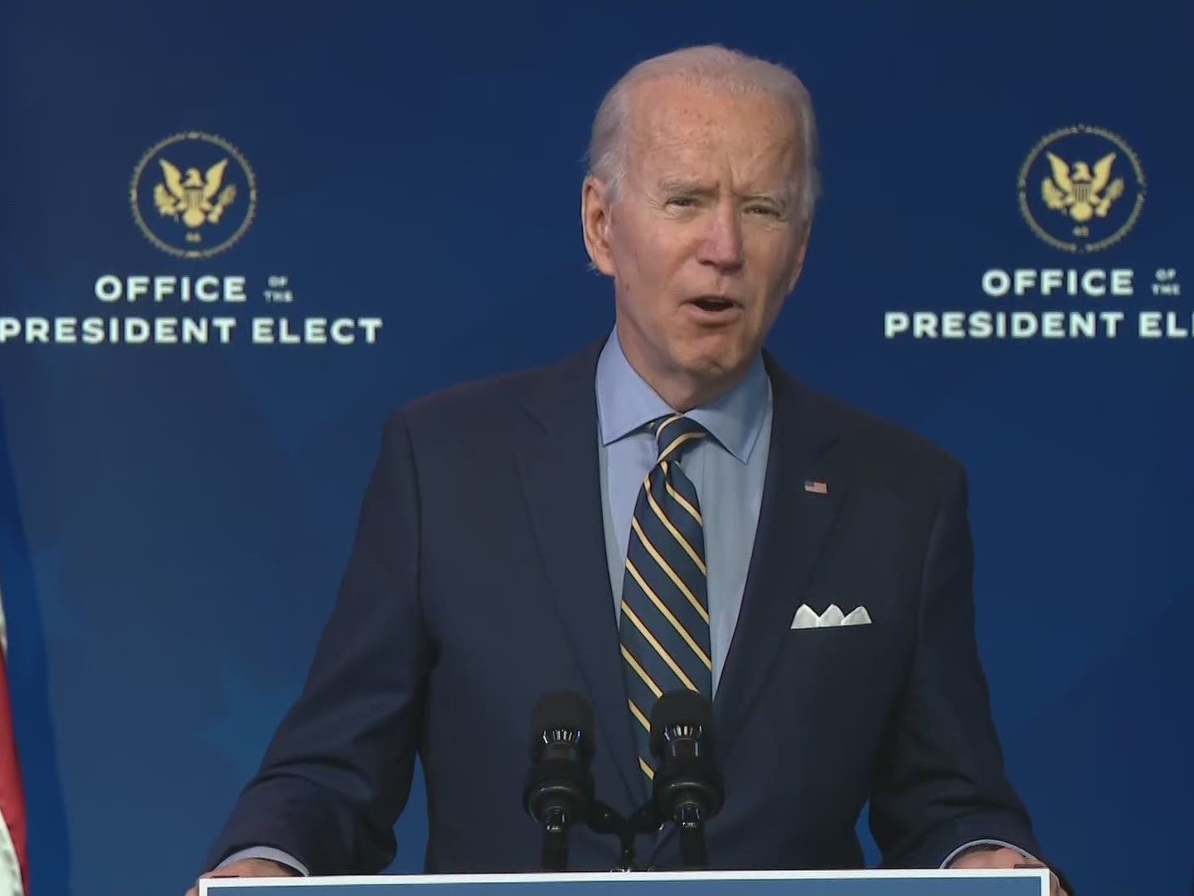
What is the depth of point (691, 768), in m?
8.02
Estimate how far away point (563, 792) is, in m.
8.02
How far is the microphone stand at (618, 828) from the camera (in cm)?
814.8
